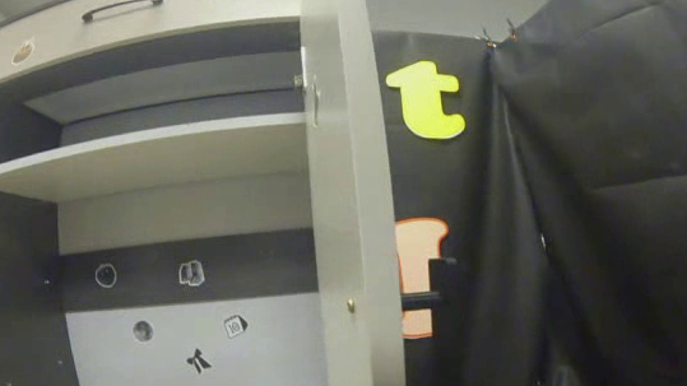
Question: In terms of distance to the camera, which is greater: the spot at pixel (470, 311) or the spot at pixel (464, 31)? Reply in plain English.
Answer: The spot at pixel (464, 31).

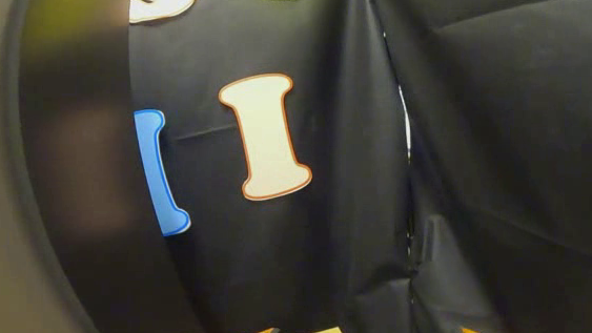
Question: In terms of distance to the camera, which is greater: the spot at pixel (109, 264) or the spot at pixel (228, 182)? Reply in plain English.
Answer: The spot at pixel (228, 182).

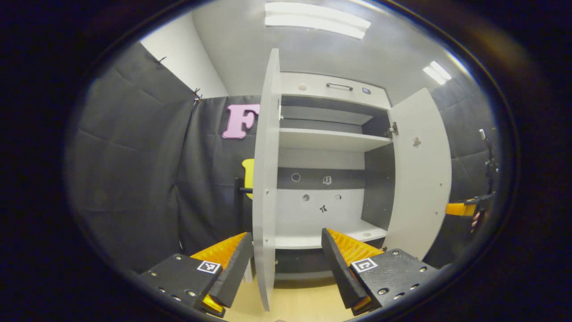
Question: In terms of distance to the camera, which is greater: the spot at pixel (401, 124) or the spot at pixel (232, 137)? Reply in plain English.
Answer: The spot at pixel (232, 137).

